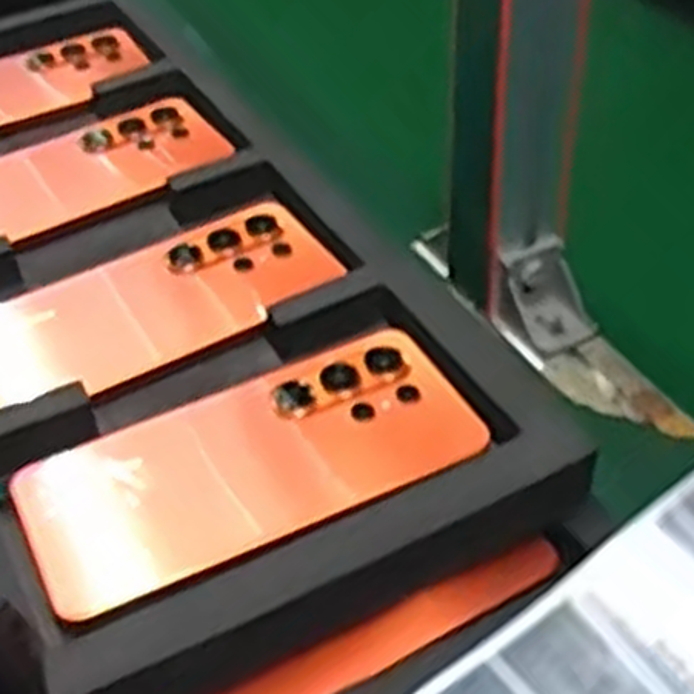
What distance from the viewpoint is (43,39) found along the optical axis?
69.4 cm

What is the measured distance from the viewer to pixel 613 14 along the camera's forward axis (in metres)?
1.373

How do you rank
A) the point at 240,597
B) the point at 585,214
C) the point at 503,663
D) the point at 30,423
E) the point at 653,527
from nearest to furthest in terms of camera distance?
the point at 503,663
the point at 653,527
the point at 240,597
the point at 30,423
the point at 585,214

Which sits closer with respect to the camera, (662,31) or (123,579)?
(123,579)

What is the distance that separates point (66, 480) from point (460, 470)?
0.481 feet

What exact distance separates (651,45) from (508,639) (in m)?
1.242

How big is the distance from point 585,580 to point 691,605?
2.7 cm

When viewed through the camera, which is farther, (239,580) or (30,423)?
(30,423)

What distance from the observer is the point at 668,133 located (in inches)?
58.17

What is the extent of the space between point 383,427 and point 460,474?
0.138 feet

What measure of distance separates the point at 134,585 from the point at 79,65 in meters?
0.385

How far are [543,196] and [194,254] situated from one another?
0.179m

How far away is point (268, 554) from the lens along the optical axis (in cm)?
39.6

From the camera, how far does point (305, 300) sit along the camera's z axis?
1.581 ft

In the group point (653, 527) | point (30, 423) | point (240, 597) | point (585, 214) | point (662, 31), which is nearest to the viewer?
point (653, 527)

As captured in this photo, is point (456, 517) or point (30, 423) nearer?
point (456, 517)

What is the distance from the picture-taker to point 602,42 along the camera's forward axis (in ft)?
4.624

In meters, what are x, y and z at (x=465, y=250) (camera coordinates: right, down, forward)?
(0.063, -0.051, 0.614)

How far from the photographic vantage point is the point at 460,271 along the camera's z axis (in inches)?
24.44

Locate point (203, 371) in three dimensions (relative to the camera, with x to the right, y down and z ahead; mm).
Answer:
(-59, 10, 476)

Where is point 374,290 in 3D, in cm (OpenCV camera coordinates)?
(1.2, -2.4, 48.7)

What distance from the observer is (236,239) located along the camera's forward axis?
0.532 metres

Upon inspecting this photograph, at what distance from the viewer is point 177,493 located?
425 millimetres
